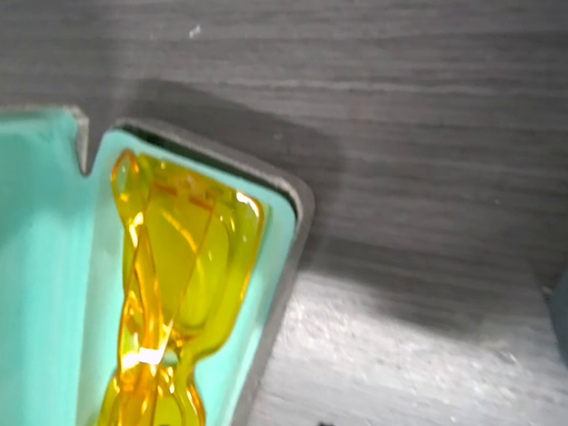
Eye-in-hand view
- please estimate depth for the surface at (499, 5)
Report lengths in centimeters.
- 9.4 centimeters
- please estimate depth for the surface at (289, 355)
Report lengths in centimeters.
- 13.9 centimeters
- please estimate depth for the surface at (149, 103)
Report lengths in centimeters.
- 13.3 centimeters
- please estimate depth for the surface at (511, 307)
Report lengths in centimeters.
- 11.0 centimeters
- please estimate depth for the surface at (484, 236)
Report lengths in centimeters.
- 10.8 centimeters
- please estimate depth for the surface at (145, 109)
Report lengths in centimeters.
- 13.4 centimeters
